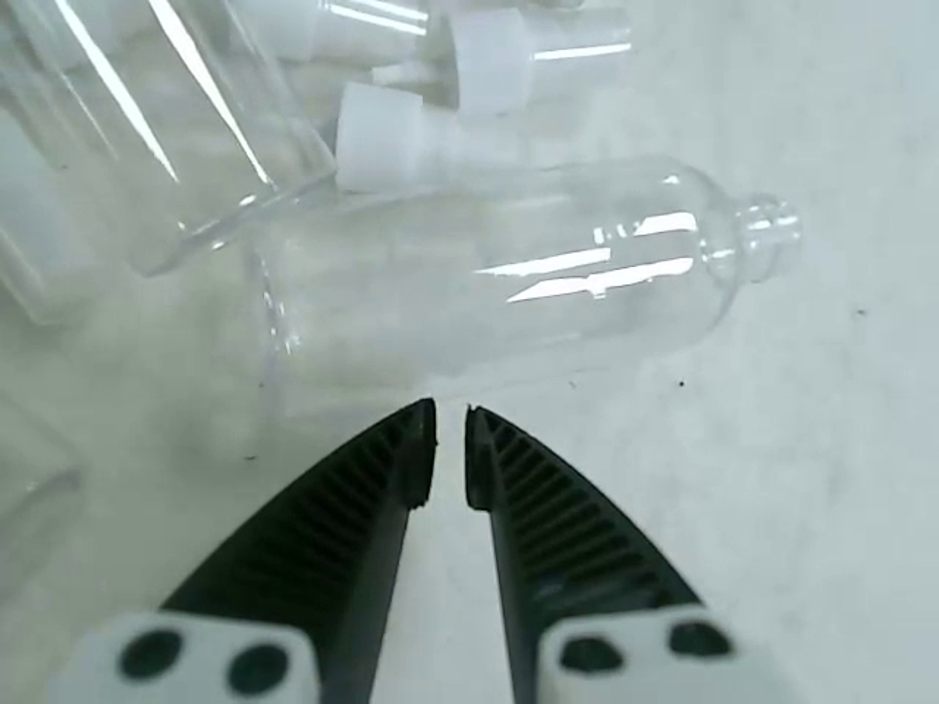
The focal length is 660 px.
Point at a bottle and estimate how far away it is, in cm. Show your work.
Location: (376, 279)
Endpoints: (267, 317), (802, 234)
Span in pixels = √((802 − 267)² + (317 − 234)²) = 541 px
True span ≈ 14.2 cm
Depth = focal length × true span / span in pixels = 660 × 14.2 / 541 = 17.3 cm
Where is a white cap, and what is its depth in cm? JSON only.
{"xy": [47, 260], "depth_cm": 14.8}
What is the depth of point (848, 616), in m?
0.179
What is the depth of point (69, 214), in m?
0.150
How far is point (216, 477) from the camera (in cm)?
14.9
